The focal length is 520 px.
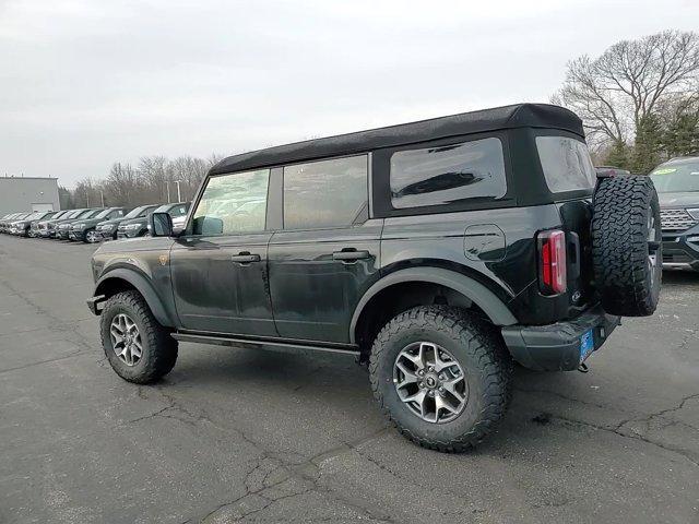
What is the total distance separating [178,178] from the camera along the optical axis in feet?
229

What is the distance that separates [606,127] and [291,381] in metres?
40.7

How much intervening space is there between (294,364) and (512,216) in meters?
2.86

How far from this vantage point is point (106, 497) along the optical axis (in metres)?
2.83

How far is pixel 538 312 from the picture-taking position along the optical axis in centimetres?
280

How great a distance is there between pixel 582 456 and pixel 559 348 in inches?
28.2

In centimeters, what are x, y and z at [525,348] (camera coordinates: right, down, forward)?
(96, 47, 281)

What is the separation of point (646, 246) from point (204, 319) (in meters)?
3.16

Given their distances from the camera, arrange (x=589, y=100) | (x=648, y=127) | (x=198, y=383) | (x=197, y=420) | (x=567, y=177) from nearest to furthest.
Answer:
1. (x=567, y=177)
2. (x=197, y=420)
3. (x=198, y=383)
4. (x=648, y=127)
5. (x=589, y=100)

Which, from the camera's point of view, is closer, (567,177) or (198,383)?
(567,177)

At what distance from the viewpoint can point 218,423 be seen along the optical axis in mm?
3729

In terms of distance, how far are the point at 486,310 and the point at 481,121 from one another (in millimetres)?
1088

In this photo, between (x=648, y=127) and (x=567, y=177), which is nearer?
(x=567, y=177)

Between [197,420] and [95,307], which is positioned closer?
[197,420]

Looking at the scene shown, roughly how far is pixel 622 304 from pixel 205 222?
10.2 ft

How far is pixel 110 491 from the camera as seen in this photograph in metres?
2.89

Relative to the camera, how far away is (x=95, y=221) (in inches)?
1011

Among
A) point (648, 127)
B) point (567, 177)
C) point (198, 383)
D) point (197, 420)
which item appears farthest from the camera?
point (648, 127)

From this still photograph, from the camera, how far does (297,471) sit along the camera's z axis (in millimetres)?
2990

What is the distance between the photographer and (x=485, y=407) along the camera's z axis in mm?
2904

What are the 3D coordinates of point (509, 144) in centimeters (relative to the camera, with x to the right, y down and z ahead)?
(90, -66, 292)

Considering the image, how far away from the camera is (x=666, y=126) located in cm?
2995

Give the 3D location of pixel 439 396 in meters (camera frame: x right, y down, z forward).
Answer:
(0.54, 0.80, 3.09)
